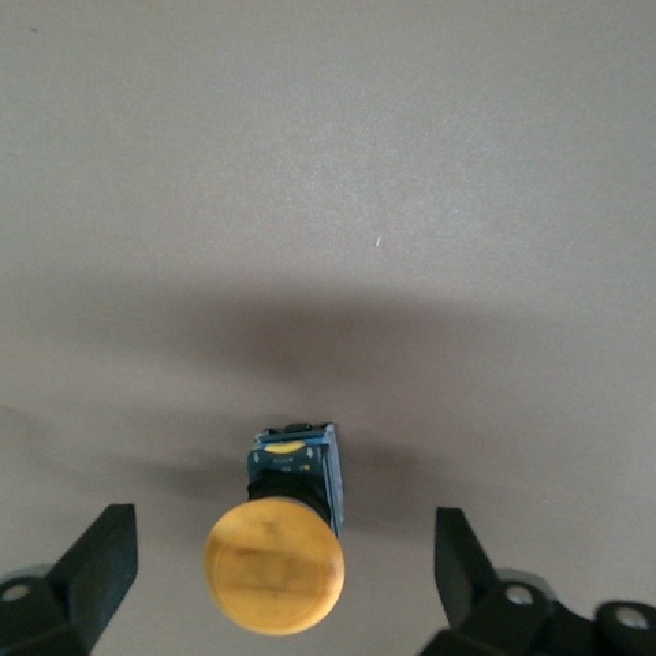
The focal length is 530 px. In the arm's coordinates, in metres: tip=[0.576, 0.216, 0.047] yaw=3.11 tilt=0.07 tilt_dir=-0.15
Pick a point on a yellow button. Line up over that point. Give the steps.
Yellow button: at (272, 556)
Spot straight below the gripper: (291, 522)
Offset right in the image ≈ -0.001 m
Offset up in the image ≈ 0.005 m, after correcting for the viewing angle (in raw pixels, the point is below the landing spot)
Image right, in the arm's axes = (cos(yaw), sin(yaw)) = (cos(3.11), sin(3.11)) = (-1.000, 0.032)
Image up, in the arm's axes = (-sin(yaw), cos(yaw)) = (-0.032, -1.000)
Move = offset right × image right + offset up × image up = -0.001 × (-1.000, 0.032) + 0.005 × (-0.032, -1.000) = (0.001, -0.005) m
Target = tip + move = (0.576, 0.216) + (0.001, -0.005) = (0.577, 0.211) m
Length of the move = √(0.001² + (-0.005)²) = 0.005 m
Lined up to begin with (within 0.02 m)? 0.005 < 0.02, so yes
